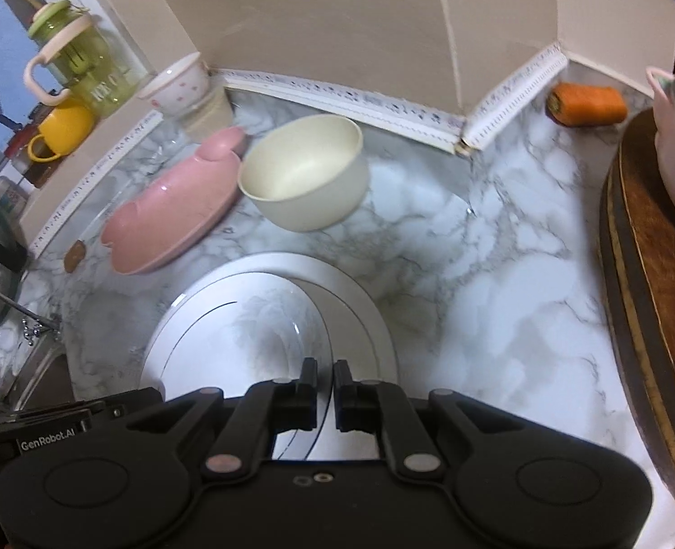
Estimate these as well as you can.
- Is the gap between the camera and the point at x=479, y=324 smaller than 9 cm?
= no
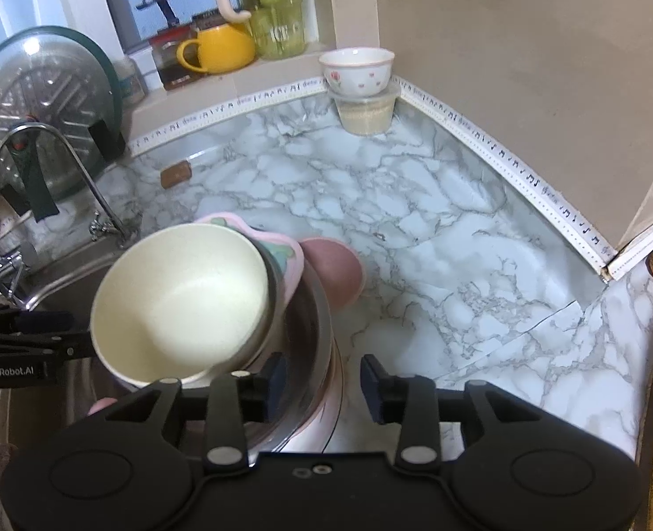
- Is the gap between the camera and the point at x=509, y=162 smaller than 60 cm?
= yes
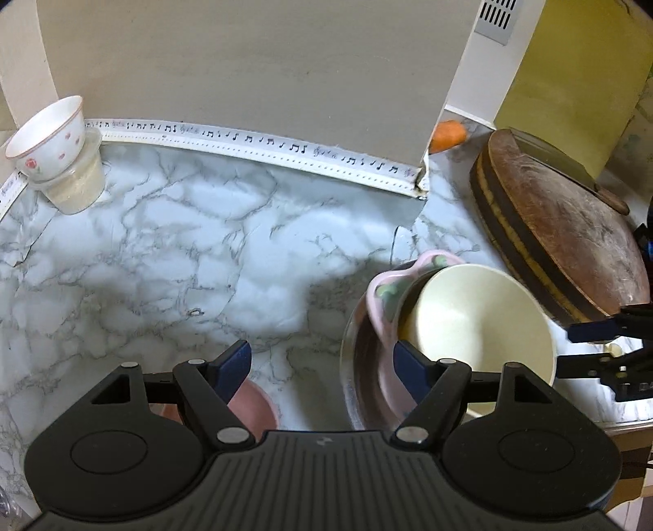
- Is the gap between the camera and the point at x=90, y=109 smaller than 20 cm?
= no
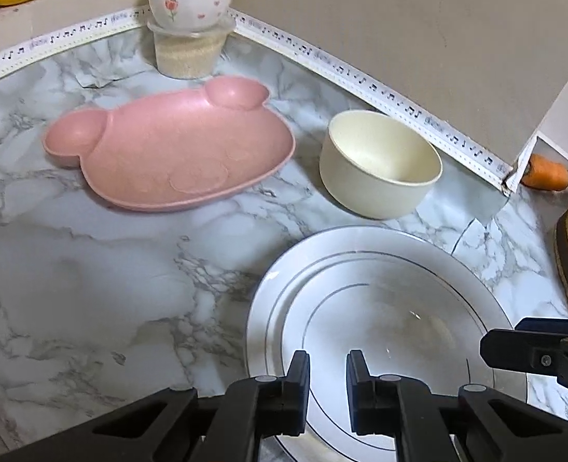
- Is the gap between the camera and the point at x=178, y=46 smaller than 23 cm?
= no
